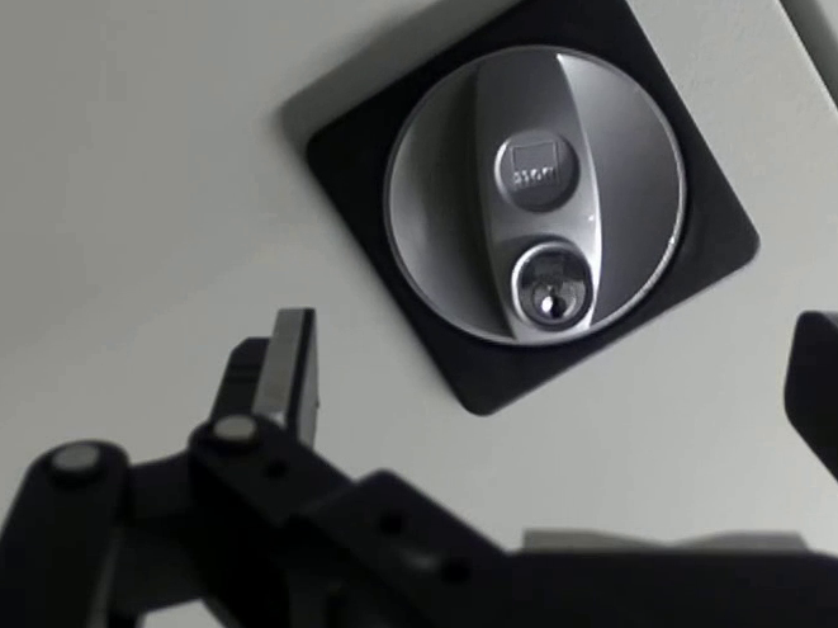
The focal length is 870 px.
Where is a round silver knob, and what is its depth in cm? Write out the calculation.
Position in the image: (535, 197)
Edges: (384, 196), (683, 196)
Size in the image = 683 - 384 = 299 px
Real size ≈ 7.4 cm
Depth = focal length * real size / size in the image = 870 * 7.4 / 299 = 21.5 cm
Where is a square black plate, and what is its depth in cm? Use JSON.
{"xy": [354, 156], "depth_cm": 21.6}
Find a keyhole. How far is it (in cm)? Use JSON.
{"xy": [553, 301], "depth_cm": 21.0}
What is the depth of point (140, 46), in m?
0.213
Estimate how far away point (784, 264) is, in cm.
22.3
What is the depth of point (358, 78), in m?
0.215
